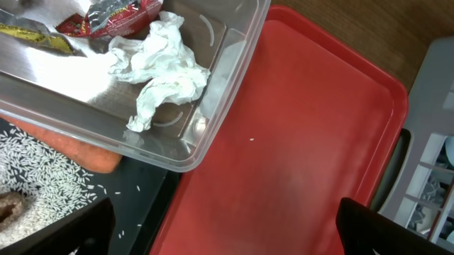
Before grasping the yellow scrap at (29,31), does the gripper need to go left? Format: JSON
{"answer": true}
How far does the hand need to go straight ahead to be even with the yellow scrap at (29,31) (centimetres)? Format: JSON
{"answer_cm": 13.9}
